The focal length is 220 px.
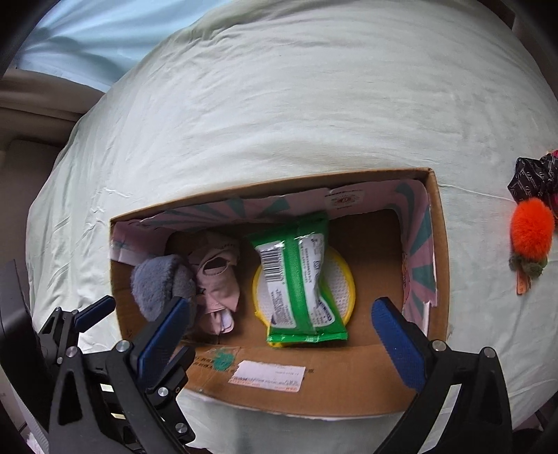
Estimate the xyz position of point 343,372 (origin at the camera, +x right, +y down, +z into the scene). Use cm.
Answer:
(5.5, 11.5, 15.3)

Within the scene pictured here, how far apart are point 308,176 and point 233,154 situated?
166mm

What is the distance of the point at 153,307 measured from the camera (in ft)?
0.61

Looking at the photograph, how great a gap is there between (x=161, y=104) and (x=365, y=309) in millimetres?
482

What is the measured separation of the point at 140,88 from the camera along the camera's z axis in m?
0.36

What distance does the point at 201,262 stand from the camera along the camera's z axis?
0.23 meters

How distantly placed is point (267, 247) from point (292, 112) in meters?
0.17

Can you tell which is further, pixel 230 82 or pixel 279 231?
pixel 230 82

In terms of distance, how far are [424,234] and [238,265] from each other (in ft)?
0.62

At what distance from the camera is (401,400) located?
0.334 ft

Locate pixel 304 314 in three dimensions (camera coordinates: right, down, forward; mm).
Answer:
(20, 61, 166)

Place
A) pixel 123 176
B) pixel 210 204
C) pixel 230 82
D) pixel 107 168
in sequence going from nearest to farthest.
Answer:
pixel 210 204
pixel 230 82
pixel 123 176
pixel 107 168

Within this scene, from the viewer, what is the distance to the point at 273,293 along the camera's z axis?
17.2cm

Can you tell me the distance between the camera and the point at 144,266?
20.3 cm

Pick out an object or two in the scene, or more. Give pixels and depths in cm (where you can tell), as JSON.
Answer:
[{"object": "green wipes pack", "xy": [300, 279], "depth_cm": 16.5}, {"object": "open cardboard box", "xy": [352, 384], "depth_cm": 13.6}, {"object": "orange pompom", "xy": [532, 234]}]

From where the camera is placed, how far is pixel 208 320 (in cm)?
23.7

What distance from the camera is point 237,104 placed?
256 mm

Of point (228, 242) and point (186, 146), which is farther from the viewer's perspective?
point (186, 146)
